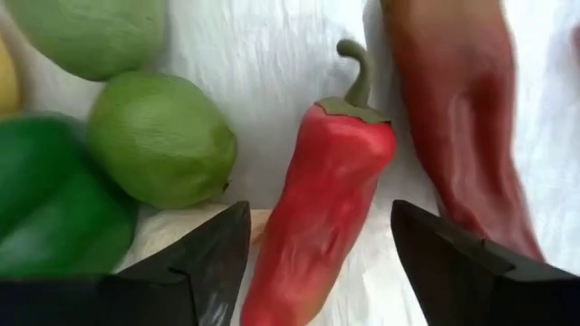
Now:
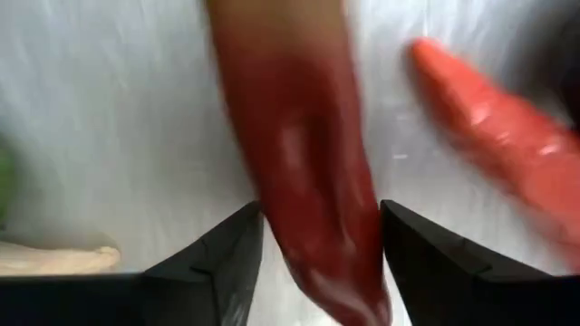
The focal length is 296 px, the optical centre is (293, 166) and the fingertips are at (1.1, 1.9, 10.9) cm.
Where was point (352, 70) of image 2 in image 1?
[512, 52]
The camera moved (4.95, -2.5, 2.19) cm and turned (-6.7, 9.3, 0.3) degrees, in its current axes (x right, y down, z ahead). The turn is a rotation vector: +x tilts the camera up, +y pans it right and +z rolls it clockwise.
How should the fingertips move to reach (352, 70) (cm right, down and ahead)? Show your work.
Match in image 1: (512, 52)
Lens distortion: small
Corrected for the turn = (512, 52) rotated by (6.7, -9.3, -0.3) degrees = (453, 23)
Parallax in x = 453 − 352 = 101 px
Pixels from centre = 453 − 293 = 160 px
Depth = (focal length × move right − pixels from centre × move ahead) ÷ parallax = (296 × 4.95 − 160 × 2.19) ÷ 101 = (1465.2 − 350.4) ÷ 101 = 1114.8 ÷ 101 = 11.0 cm
Right of the camera = (x − centre x) × depth ÷ focal length = (352 − 293) × 11.0 ÷ 296 = 2.2 cm
Down from the camera = (y − centre y) × depth ÷ focal length = (70 − 166) × 11.0 ÷ 296 = -3.6 cm
From the fingertips = (right, down, depth) − fingertips = (2.2, -3.6, 11.0) − (1.1, 1.9, 10.9) = (1.1, -5.5, 0.1) cm
Between the fingers? no
